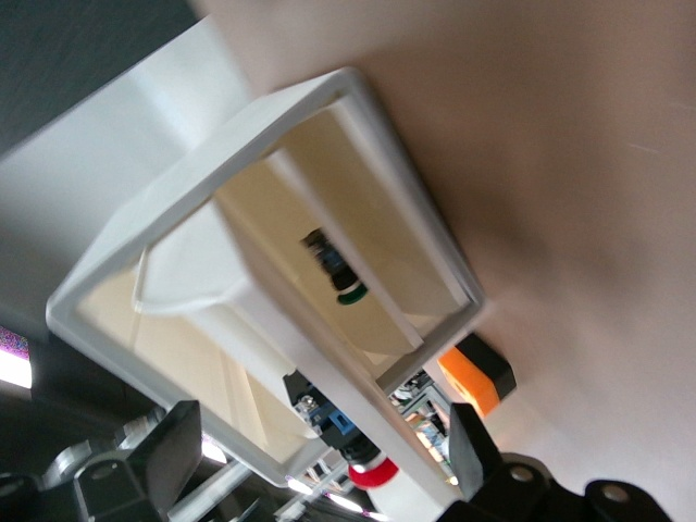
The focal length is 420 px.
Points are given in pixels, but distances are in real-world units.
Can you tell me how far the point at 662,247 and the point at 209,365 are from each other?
41.9 centimetres

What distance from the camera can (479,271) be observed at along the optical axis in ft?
1.344

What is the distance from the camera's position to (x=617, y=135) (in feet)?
0.557

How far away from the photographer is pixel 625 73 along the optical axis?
150 millimetres

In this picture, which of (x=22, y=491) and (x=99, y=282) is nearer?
(x=22, y=491)

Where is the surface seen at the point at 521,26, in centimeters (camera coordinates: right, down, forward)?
(7.1, -10.0, 17.4)

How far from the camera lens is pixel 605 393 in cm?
34.8

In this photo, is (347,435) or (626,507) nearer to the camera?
(626,507)

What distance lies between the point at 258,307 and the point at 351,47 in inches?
9.28

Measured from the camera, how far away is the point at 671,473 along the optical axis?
0.346 metres

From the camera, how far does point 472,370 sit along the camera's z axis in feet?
1.835

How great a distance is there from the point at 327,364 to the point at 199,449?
0.061 metres

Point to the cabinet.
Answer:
[141, 162]

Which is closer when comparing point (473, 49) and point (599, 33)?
point (599, 33)

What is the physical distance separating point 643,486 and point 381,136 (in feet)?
1.429

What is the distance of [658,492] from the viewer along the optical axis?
1.308 feet

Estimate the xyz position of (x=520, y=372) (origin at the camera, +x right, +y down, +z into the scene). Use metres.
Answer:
(0.209, 0.132, 0.519)

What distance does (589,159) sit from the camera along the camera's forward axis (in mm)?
191
